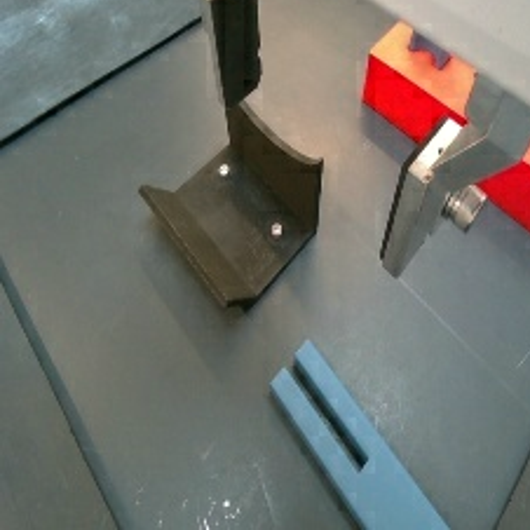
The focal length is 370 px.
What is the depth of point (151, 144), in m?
0.39
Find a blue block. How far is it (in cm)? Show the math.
Position in the image: (371, 484)
Edges: (327, 471), (378, 434)
Size in pixels = sqrt((378 - 327)^2 + (471 - 434)^2) = 63 px
Actual size ≈ 4.1 cm
Depth = focal length * actual size / size in pixels = 370 * 4.1 / 63 = 24.1 cm
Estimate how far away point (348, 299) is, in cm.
31.6
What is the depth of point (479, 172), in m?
0.09
